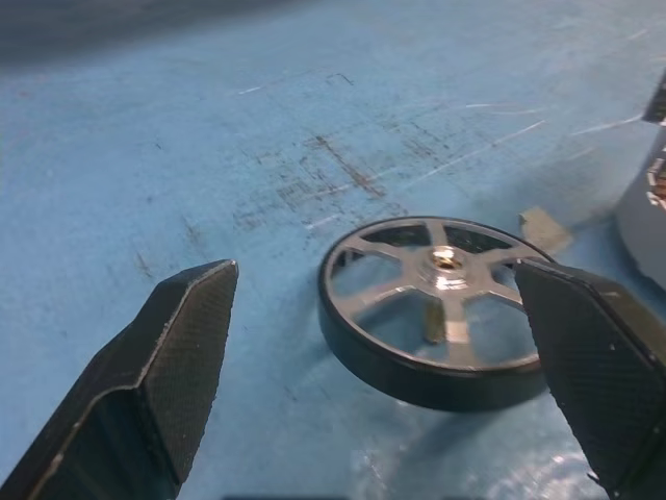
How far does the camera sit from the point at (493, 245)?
15.4 cm.
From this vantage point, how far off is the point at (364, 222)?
18.6 cm.
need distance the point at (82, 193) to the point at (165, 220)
4.8 cm.
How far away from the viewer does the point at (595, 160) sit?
21.9 cm.
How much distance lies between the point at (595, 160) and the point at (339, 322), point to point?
18.4 cm.
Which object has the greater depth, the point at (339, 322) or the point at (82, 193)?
The point at (82, 193).
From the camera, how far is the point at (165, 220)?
18.3 cm.
